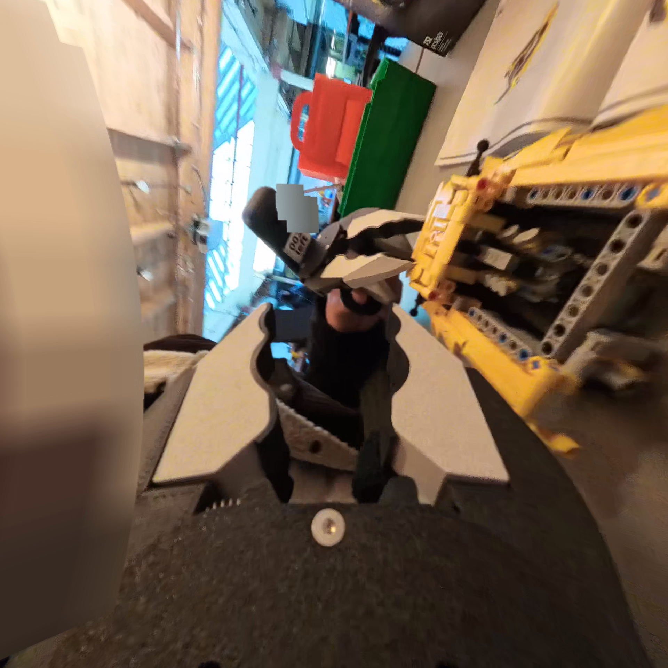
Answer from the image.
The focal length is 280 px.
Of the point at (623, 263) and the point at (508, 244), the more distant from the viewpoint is the point at (508, 244).
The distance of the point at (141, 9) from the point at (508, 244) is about 5.369 m.
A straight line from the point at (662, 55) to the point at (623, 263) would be 0.111 m long.
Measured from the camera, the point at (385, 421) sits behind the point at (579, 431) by 0.180 m.
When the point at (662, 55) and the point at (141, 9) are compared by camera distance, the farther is the point at (141, 9).
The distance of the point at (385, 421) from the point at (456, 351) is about 0.171 m.
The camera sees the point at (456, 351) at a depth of 0.166 m.
